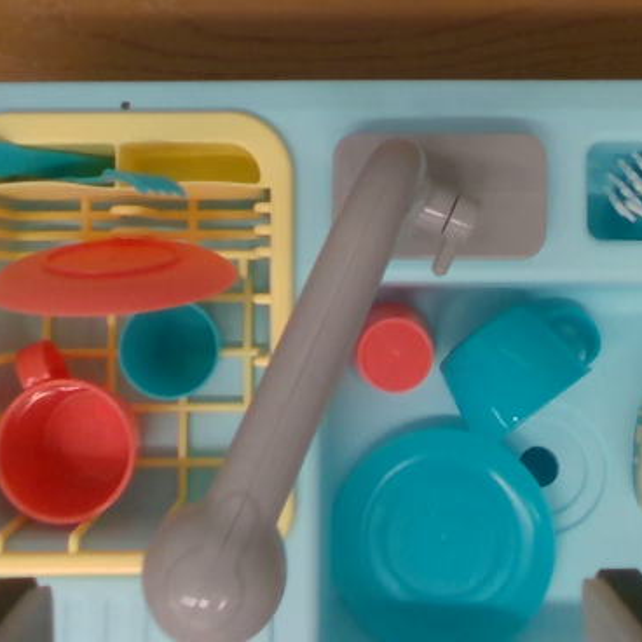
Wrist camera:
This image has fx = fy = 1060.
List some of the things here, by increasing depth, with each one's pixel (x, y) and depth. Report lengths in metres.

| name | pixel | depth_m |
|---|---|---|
| gray toy faucet | [215, 571] | 0.217 |
| red cup | [395, 348] | 0.432 |
| blue cup | [524, 358] | 0.442 |
| blue cup | [171, 353] | 0.453 |
| blue plate | [440, 534] | 0.474 |

